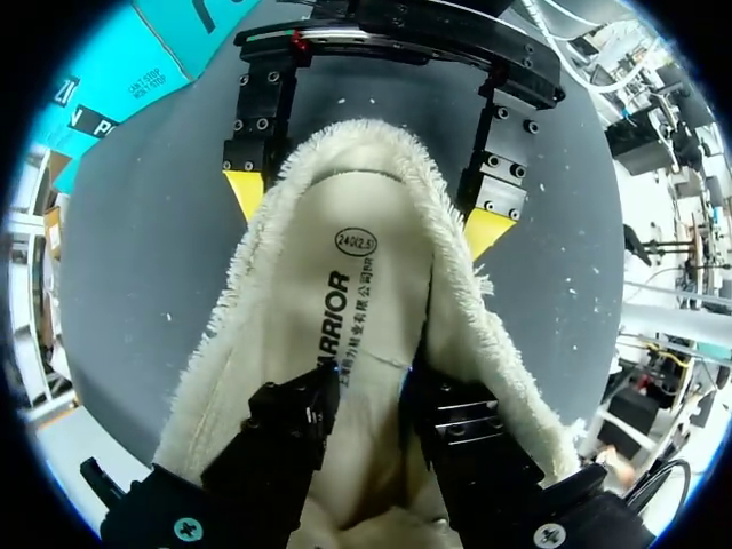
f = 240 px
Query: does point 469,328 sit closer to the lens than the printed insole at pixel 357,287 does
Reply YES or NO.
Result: YES
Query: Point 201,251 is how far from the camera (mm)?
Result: about 113mm
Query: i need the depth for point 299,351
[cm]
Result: about 9.5cm
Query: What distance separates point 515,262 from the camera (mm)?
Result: about 125mm
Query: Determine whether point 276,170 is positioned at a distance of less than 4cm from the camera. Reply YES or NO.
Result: NO
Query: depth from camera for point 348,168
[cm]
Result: about 9.3cm
